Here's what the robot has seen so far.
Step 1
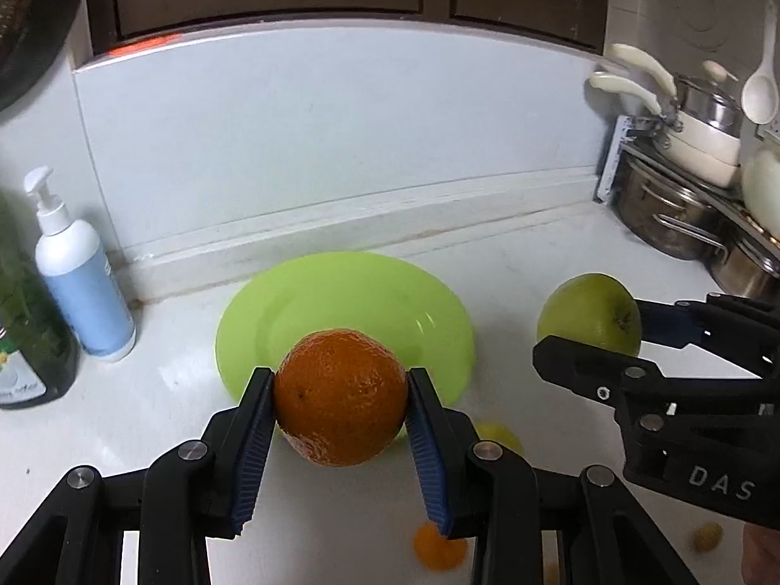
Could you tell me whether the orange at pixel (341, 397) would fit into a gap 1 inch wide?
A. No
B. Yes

A

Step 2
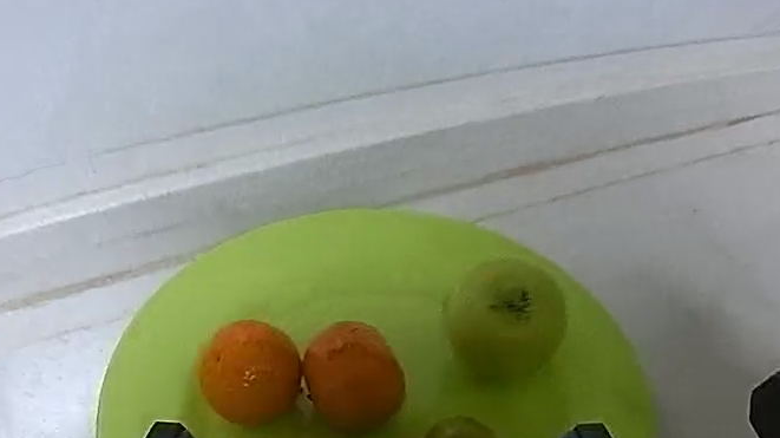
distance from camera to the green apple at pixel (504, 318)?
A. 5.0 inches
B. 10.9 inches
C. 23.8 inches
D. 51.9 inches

B

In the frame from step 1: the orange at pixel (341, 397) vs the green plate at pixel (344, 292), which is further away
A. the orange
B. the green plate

B

